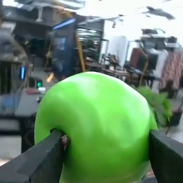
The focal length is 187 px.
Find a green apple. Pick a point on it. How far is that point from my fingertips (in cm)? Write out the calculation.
Where the fingertips would meet: at (108, 136), depth: about 10.9 cm
Green apple: at (97, 133), depth: about 9.5 cm
Forward = object depth - fingertip depth = 9.5 - 10.9 = -1.4 cm
Right of the fingertips: about -0.7 cm
Down from the fingertips: about -0.4 cm
Straight-line distance = sqrt(forward^2 + right^2 + down^2) = sqrt((-1.4)^2 + (-0.7)^2 + (-0.4)^2) = 1.6 cm
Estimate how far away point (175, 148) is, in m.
0.079
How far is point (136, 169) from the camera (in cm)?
10.1
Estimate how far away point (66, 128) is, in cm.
10.1
